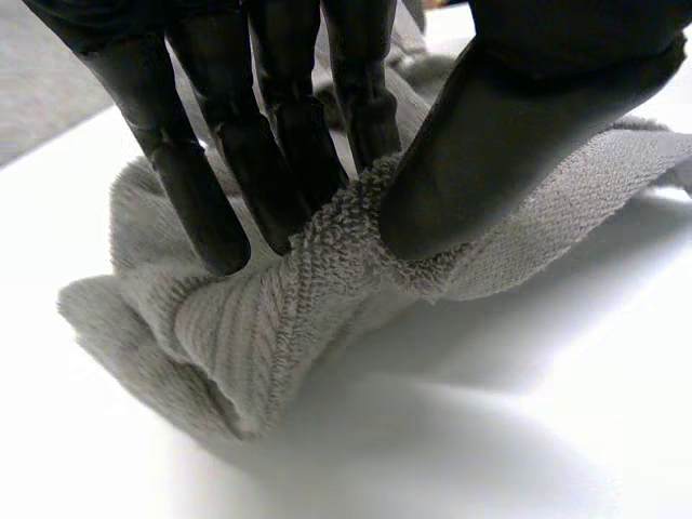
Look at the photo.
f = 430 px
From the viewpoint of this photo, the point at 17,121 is 59.5 cm away.
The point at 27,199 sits 44.9 cm from the camera.
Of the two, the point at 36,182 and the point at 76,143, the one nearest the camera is the point at 36,182.
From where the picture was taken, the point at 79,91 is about 65.9 cm away.
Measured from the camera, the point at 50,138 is 63.0 cm away.
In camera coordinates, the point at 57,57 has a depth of 62.9 cm.
